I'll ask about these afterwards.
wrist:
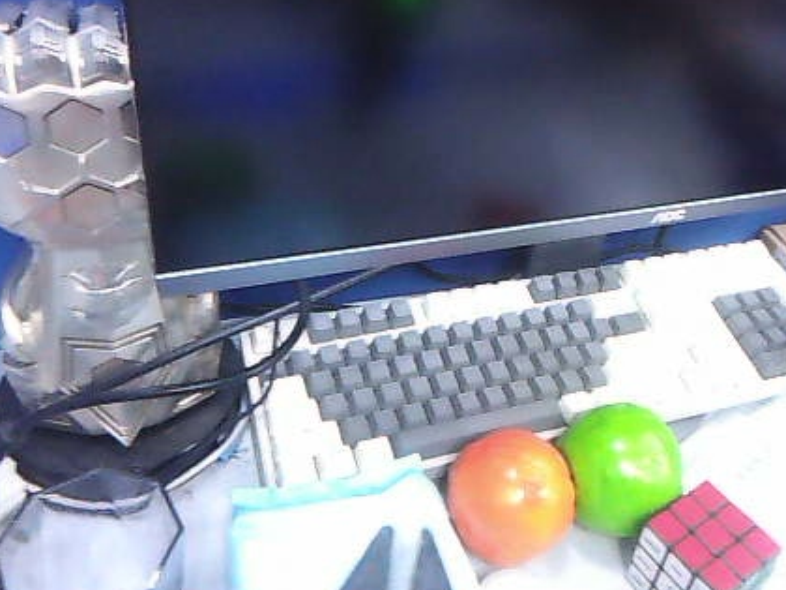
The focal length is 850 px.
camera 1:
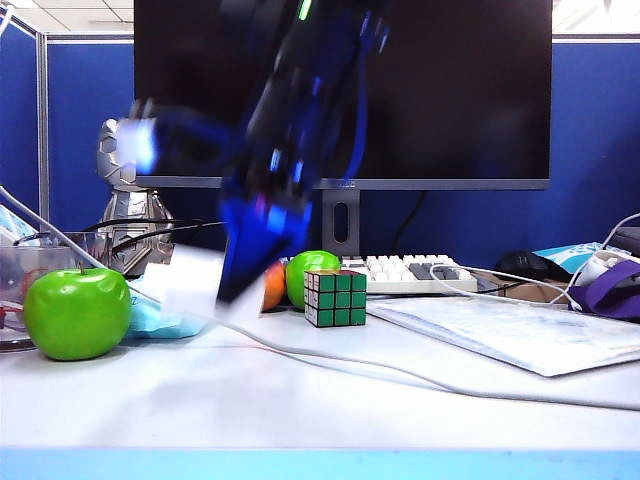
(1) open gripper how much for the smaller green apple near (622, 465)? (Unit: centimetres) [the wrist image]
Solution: 6.6 cm
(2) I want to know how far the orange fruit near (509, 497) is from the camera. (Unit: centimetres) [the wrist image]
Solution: 48.0 cm
